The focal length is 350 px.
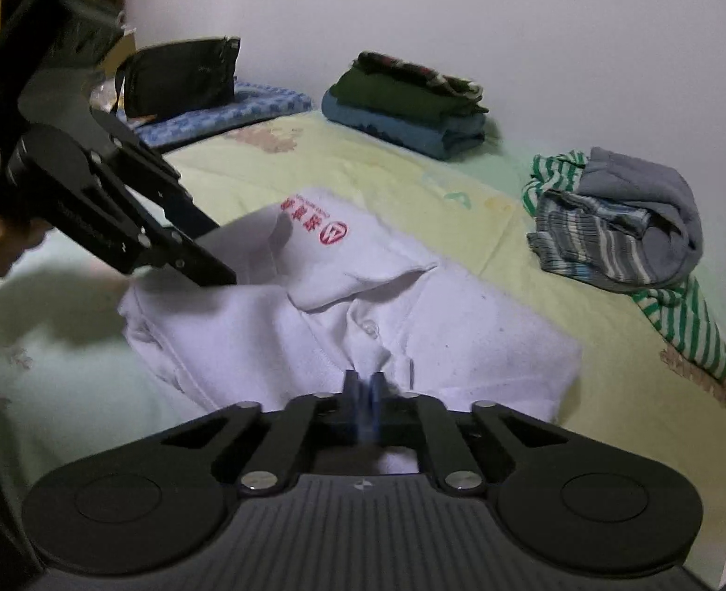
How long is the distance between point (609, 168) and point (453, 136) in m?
0.225

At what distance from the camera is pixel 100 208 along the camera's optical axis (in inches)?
4.36

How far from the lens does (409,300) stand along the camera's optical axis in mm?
193

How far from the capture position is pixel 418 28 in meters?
0.523

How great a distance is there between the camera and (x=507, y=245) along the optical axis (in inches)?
12.80

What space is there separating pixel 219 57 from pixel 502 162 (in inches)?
22.52

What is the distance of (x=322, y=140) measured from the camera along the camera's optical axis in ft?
1.496

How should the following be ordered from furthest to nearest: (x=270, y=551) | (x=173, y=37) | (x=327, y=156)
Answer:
(x=173, y=37)
(x=327, y=156)
(x=270, y=551)

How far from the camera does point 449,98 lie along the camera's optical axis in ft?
1.323

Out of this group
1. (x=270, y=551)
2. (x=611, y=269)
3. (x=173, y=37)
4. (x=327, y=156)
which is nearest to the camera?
(x=270, y=551)

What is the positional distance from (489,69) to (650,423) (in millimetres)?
591

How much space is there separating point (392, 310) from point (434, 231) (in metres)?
0.158

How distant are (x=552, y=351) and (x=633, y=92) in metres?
0.523

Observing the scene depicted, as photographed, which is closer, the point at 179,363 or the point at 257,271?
the point at 179,363

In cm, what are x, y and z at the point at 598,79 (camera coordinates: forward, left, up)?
(38.6, -38.2, 35.1)

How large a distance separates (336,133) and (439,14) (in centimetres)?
33.5

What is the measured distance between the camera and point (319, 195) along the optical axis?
0.847 ft

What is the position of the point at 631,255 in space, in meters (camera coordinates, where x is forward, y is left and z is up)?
(0.300, -0.297, 0.045)

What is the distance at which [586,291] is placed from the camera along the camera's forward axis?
0.289 meters

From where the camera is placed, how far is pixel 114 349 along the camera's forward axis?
0.188m

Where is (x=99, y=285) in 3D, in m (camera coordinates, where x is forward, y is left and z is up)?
(0.224, 0.214, 0.008)

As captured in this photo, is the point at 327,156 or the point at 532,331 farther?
the point at 327,156

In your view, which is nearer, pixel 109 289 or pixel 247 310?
pixel 247 310
